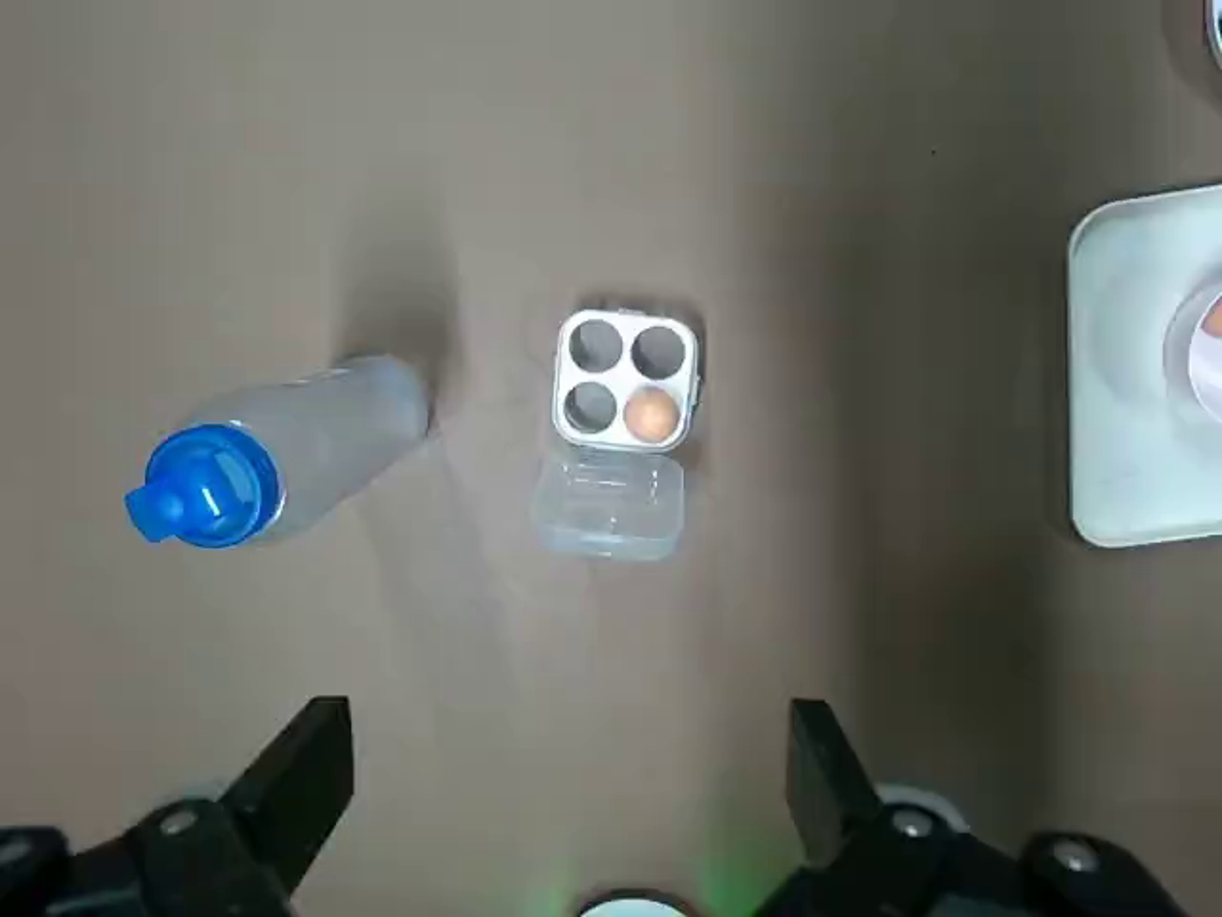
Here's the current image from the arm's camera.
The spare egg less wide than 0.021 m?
nope
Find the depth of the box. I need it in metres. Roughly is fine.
0.55
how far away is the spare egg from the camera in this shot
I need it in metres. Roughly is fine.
0.55
